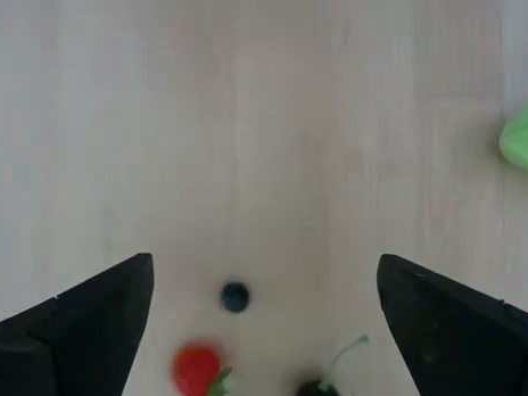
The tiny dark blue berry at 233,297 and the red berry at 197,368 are 3.7 centimetres apart.
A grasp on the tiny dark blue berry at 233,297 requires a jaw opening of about 1.4 centimetres.
